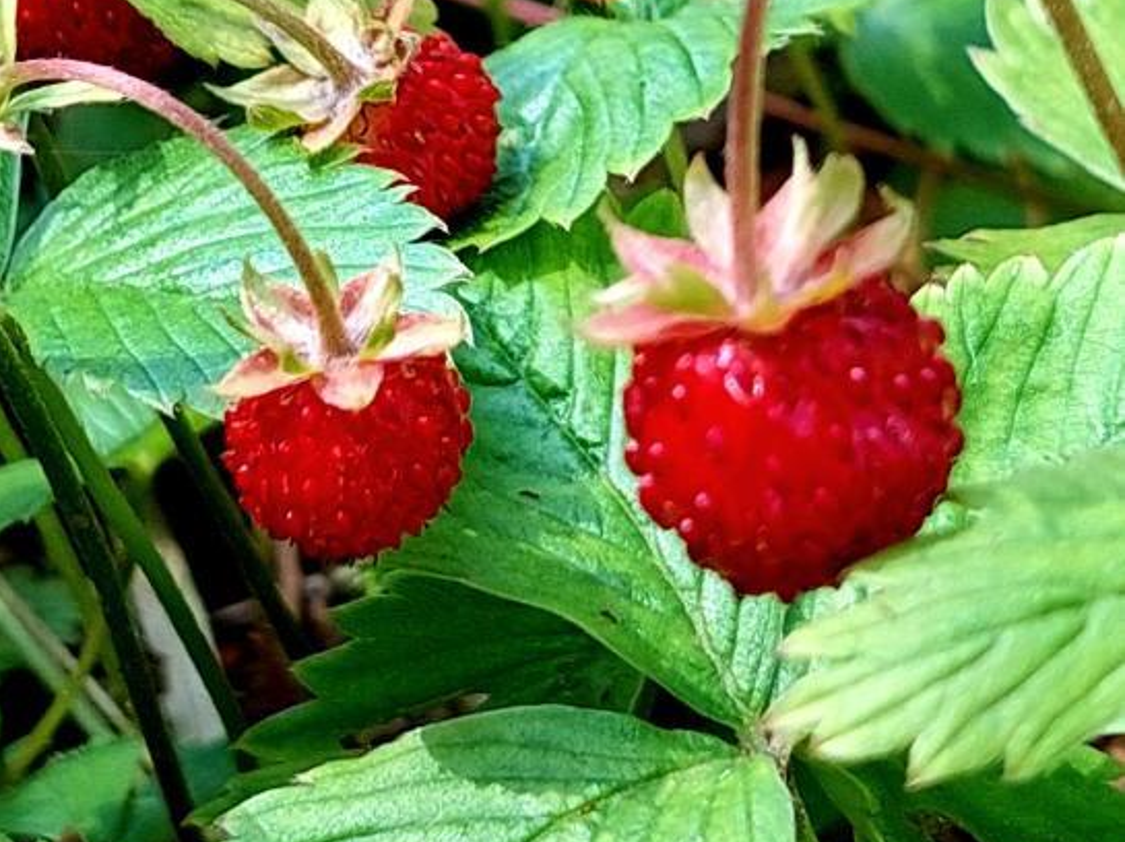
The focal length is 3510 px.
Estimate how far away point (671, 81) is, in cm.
16.6
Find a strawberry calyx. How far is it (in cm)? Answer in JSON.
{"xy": [783, 256], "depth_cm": 13.2}
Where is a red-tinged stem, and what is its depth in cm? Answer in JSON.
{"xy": [758, 13], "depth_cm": 12.8}
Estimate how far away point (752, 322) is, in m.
0.130
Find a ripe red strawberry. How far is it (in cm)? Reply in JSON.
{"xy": [783, 380], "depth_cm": 13.0}
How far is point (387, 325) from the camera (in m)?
0.143
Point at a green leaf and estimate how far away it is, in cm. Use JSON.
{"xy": [583, 492], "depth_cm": 15.3}
